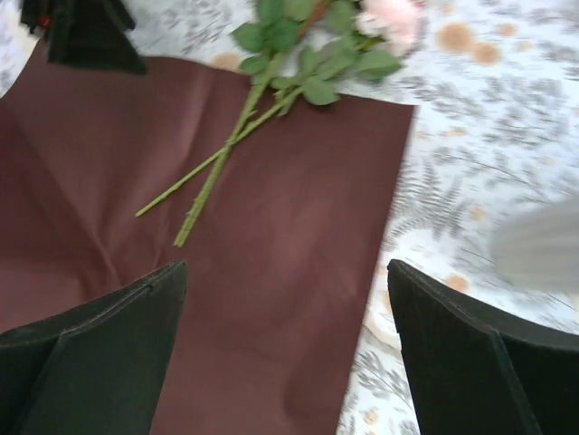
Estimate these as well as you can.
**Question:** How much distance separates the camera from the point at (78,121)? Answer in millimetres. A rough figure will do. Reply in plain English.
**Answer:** The point at (78,121) is at a depth of 478 millimetres.

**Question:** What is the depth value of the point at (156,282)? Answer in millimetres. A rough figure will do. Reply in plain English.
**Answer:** The distance between the lens and the point at (156,282) is 114 millimetres.

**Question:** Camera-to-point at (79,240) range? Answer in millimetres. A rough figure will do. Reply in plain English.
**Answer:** Along the camera's viewing axis, the point at (79,240) is 446 millimetres out.

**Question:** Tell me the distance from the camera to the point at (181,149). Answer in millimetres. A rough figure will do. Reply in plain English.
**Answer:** In camera coordinates, the point at (181,149) has a depth of 451 millimetres.

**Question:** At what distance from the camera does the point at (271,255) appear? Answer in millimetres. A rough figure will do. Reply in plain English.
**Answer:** The picture puts the point at (271,255) at a depth of 415 millimetres.

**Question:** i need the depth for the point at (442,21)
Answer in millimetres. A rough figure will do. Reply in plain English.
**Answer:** The range from the camera to the point at (442,21) is 428 millimetres.

